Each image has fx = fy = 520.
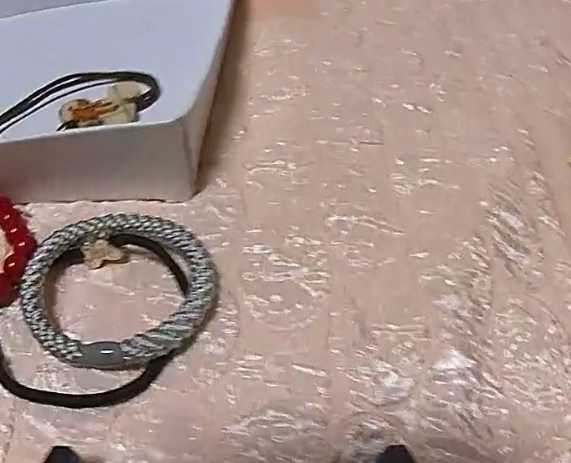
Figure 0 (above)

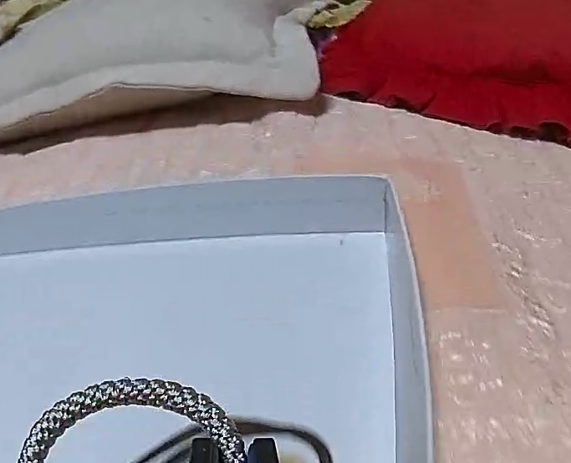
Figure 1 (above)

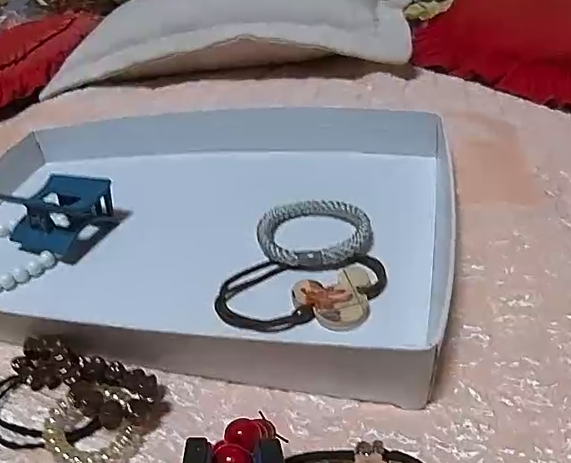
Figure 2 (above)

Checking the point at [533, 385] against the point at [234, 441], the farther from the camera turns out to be the point at [533, 385].
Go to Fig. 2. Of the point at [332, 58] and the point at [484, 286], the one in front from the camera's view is the point at [484, 286].
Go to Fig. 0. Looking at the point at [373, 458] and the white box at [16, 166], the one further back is the white box at [16, 166].
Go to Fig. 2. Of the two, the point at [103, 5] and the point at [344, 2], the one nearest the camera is the point at [344, 2].
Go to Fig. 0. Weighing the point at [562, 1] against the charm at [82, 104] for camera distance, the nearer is the charm at [82, 104].
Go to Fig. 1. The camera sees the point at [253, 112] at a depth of 410 mm.
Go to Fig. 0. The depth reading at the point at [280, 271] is 157 mm.
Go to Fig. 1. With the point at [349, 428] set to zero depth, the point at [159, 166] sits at 189 mm.
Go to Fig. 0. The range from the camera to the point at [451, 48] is 270 mm.
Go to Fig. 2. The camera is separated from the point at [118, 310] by 247 mm.
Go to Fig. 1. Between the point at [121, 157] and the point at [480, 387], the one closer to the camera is the point at [480, 387].
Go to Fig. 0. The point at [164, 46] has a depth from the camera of 260 mm.
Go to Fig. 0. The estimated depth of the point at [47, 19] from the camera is 298 mm.
